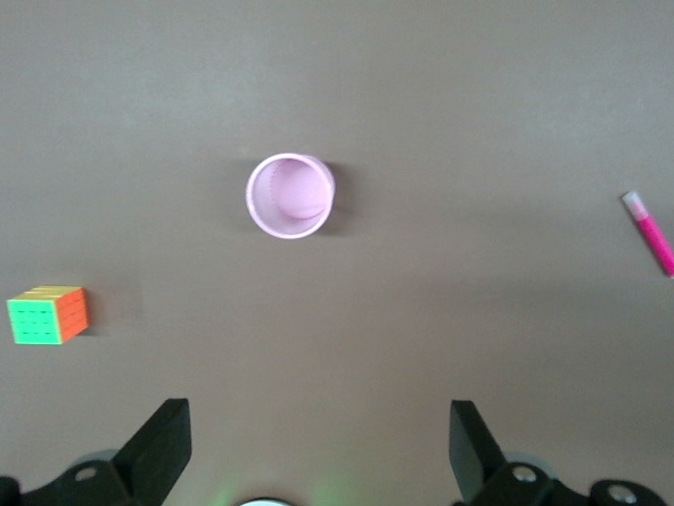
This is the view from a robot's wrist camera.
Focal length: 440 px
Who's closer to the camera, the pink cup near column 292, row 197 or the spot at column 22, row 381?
The pink cup near column 292, row 197.
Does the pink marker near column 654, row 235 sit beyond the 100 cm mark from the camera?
Nope.
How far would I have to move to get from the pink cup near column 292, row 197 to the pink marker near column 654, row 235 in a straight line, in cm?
About 45.7 cm.
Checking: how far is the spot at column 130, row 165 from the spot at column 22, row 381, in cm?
About 36.8 cm.
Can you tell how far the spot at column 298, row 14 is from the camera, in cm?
About 51.0 cm.
